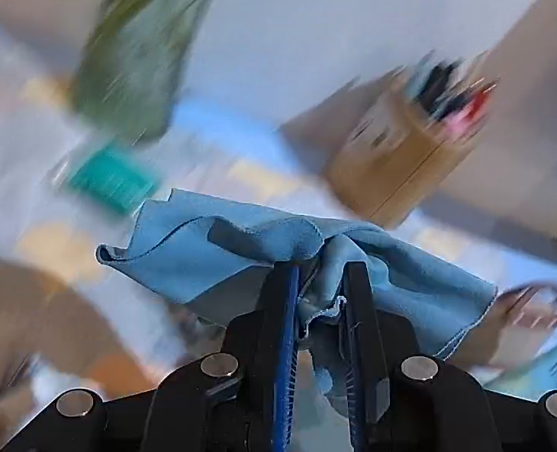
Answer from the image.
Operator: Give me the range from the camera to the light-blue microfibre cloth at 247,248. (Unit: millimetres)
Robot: Approximately 136 millimetres.
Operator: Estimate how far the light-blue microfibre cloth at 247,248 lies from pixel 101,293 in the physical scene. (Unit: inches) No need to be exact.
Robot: About 7 inches.
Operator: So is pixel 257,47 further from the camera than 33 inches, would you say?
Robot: No
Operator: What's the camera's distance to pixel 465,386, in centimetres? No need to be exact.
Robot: Approximately 7 centimetres.
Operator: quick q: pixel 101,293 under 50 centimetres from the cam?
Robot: Yes
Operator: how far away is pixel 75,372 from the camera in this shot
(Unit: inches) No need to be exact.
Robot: 9 inches.
